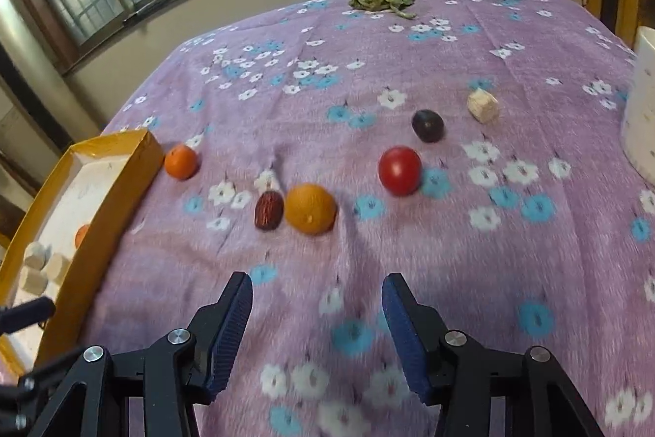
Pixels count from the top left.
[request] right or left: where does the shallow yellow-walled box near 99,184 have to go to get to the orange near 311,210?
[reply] right
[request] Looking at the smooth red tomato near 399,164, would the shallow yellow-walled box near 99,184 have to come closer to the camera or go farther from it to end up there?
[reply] closer
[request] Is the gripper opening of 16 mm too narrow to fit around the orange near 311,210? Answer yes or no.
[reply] yes
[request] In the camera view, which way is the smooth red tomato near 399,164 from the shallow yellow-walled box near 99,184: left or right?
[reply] right
